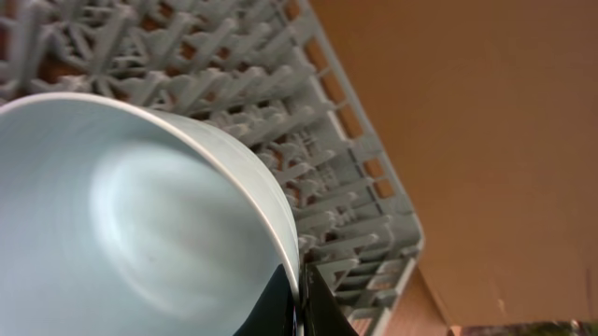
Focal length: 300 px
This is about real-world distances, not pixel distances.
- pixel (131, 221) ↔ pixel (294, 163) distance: 261 mm.
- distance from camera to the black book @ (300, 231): Not in view.
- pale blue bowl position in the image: (140, 215)
